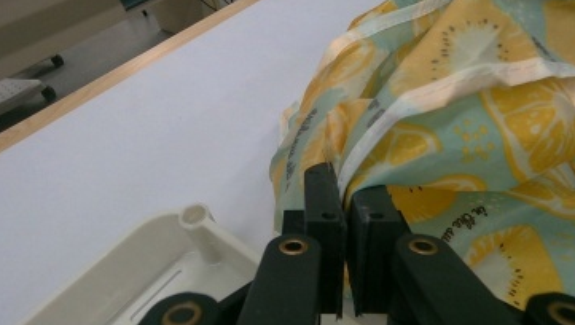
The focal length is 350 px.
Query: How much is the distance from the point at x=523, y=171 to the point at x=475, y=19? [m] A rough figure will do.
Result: 0.05 metres
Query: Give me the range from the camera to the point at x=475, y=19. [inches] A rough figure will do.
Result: It's roughly 4 inches from the lens.
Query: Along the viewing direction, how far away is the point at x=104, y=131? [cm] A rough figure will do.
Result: Roughly 32 centimetres from the viewpoint.
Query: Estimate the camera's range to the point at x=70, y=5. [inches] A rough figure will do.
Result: Estimated at 46 inches.
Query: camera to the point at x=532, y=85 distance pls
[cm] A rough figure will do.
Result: 9 centimetres or so.
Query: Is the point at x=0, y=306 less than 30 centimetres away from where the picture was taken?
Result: Yep.
